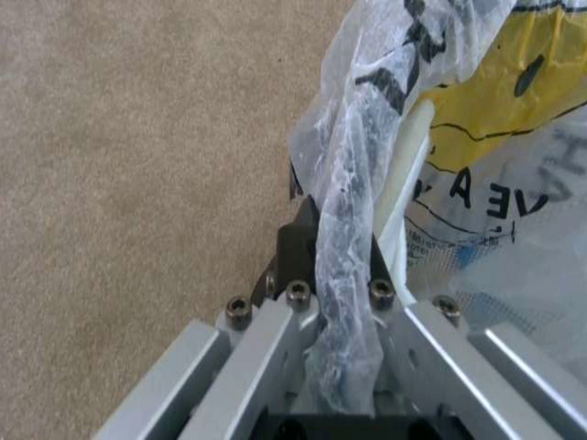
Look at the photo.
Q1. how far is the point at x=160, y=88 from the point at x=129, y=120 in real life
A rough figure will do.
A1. about 2 inches

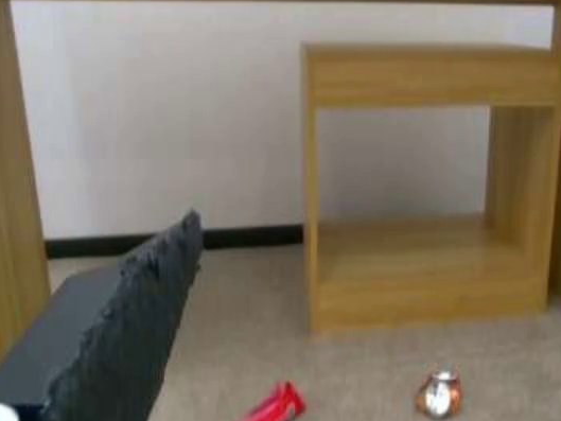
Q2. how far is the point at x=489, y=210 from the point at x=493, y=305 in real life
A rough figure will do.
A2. about 14 inches

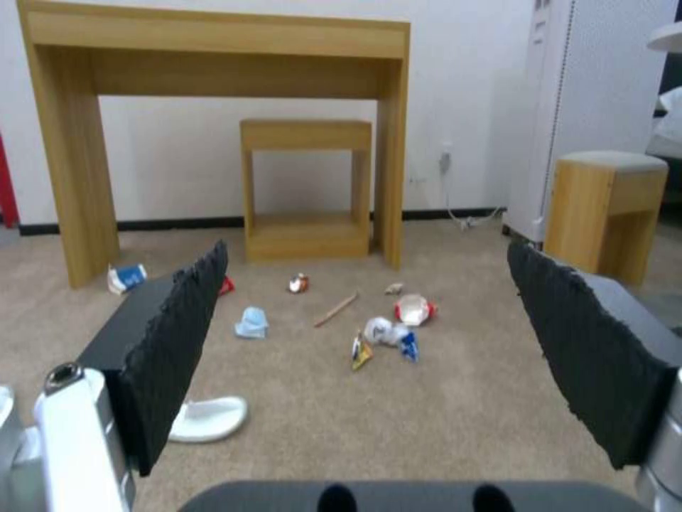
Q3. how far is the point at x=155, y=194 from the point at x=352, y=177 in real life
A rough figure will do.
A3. about 44 inches

